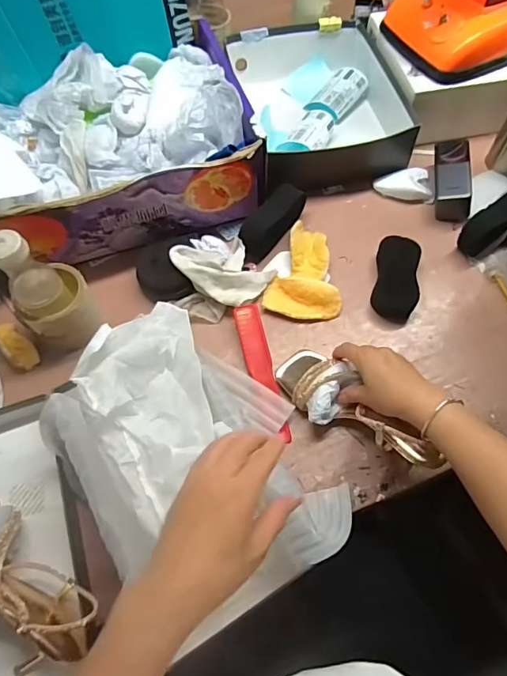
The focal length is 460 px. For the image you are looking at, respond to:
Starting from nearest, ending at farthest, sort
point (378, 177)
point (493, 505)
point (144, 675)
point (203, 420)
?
point (144, 675), point (493, 505), point (203, 420), point (378, 177)

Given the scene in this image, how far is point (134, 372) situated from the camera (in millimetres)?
468

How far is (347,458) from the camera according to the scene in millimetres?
562

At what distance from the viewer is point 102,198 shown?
0.60 m

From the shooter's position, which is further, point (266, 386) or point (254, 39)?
point (254, 39)

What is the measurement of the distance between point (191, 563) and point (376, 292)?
475mm

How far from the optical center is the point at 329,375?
0.56 meters

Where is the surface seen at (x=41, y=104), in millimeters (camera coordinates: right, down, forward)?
(-312, -346, 688)

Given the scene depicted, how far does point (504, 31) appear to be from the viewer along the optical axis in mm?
675

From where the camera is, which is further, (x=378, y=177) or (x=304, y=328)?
(x=378, y=177)

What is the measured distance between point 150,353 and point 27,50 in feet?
1.80

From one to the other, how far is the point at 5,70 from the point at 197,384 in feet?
1.99

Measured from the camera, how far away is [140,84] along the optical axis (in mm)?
710

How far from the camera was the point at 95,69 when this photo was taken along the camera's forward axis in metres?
0.69

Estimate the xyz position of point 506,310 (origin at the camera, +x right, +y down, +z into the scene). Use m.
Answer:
(0.361, -0.040, 0.640)

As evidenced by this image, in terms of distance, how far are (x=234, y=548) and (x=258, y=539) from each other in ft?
0.07

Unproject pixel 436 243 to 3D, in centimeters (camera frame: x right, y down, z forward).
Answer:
(28.8, -14.9, 70.8)

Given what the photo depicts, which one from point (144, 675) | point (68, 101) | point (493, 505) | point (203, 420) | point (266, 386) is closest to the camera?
point (144, 675)

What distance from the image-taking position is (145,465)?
0.42m

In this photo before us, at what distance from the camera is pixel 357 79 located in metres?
0.82

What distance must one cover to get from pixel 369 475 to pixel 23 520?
404 mm

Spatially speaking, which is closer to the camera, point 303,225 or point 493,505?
point 493,505

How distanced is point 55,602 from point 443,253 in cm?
67.3
